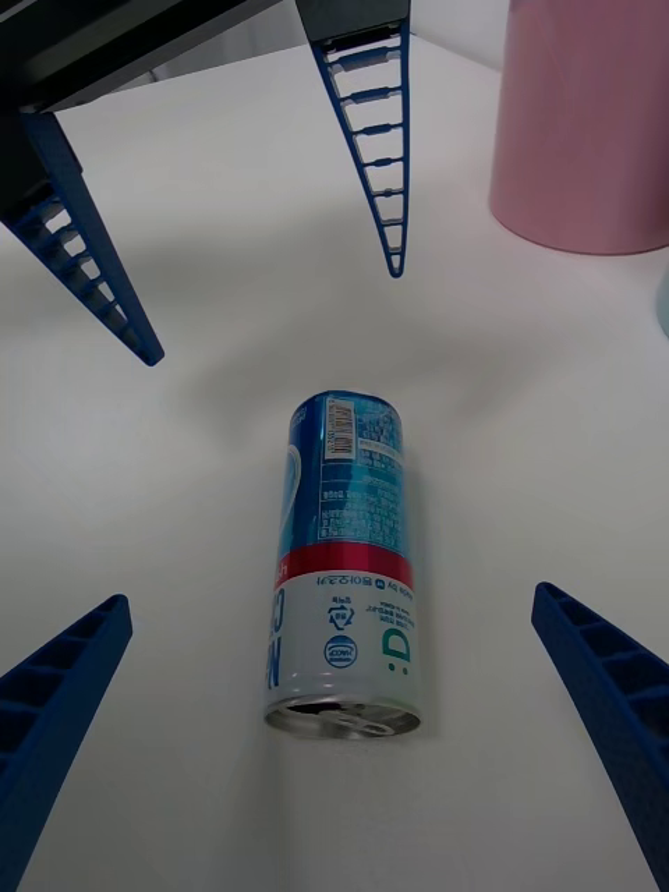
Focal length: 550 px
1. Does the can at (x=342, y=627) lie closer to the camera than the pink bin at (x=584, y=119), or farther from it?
closer
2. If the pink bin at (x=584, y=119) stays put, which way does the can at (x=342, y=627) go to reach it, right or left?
right
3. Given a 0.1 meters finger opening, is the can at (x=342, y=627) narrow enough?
yes
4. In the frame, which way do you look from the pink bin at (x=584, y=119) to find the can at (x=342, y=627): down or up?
down
